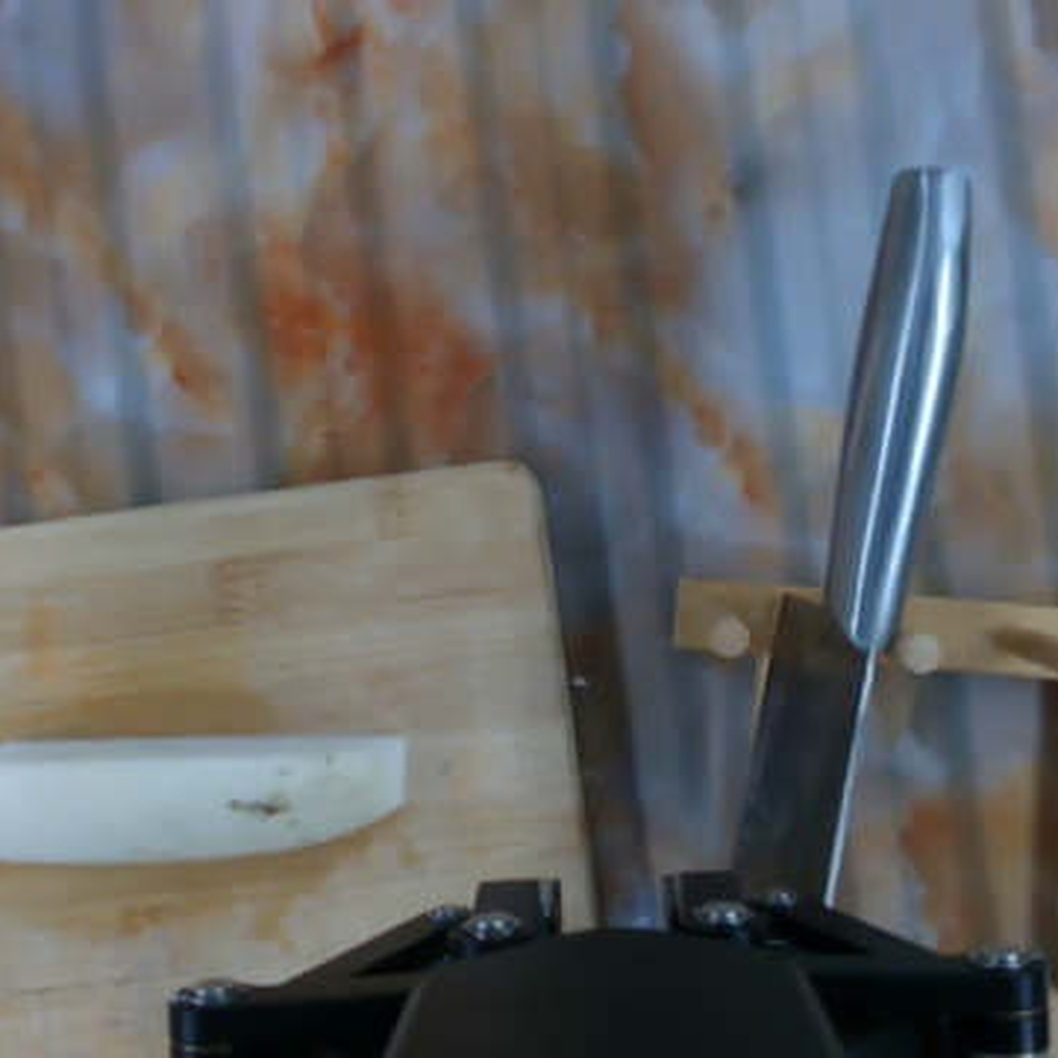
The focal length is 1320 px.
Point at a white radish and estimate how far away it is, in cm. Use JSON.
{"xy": [121, 797], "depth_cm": 36.6}
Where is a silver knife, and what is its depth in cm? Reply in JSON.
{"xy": [833, 636], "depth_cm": 33.0}
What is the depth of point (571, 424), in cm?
41.4
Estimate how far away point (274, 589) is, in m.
0.399
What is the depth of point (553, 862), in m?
0.395
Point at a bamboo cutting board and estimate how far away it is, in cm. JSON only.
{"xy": [310, 612], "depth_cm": 39.9}
